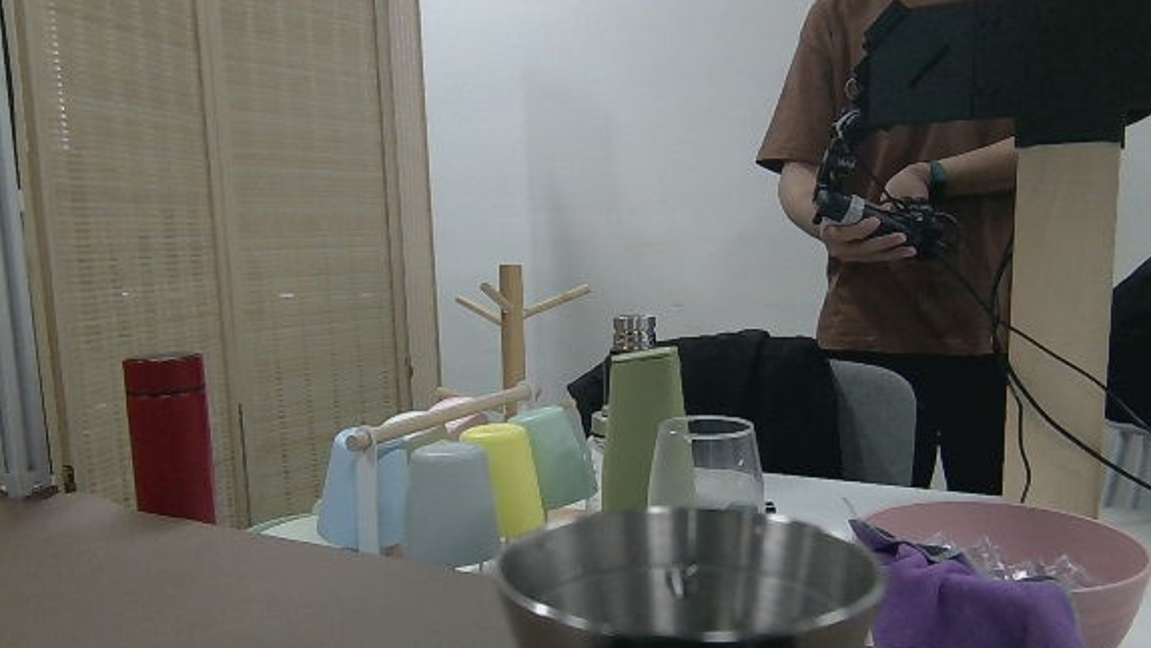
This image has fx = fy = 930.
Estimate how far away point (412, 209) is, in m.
2.086
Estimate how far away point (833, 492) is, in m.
1.137
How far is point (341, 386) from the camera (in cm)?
189.7
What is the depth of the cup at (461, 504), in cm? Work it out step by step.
True size ≈ 6.4 cm
Endpoints: (408, 504), (494, 504)
Apparent size = 494 - 408 = 86 px
Distance from the camera = focal length · true size / apparent size = 930 · 6.4 / 86 = 69.2 cm
